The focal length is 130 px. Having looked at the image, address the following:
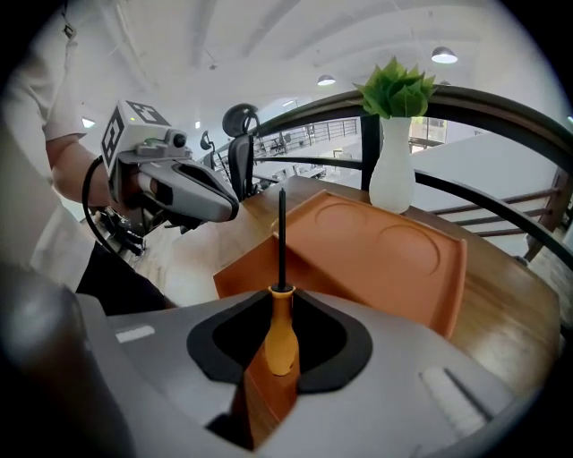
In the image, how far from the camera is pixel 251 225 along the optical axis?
15.63 inches

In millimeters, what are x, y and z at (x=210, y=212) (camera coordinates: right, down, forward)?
(-71, -14, 124)

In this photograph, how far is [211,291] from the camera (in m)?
0.246

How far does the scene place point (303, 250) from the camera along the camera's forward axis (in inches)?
7.97

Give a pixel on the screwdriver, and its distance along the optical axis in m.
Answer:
(279, 339), 0.093 m

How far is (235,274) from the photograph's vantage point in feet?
0.707

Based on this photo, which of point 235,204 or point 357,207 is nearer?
point 235,204

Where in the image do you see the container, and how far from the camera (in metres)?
(385,260), 0.147 metres

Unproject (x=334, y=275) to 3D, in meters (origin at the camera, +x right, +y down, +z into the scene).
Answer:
(0.064, 0.061, 0.158)

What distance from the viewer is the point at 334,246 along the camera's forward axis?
0.190 m

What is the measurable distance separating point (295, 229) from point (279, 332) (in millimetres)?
167

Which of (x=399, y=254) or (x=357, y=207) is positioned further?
(x=357, y=207)

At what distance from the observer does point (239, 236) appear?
37.0 cm

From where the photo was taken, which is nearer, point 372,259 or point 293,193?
point 372,259

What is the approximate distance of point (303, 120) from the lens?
0.448m

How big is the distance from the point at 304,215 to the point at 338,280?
13.9 centimetres

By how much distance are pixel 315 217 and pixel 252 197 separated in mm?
378

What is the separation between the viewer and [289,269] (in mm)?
231

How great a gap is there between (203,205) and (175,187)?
0.114ft
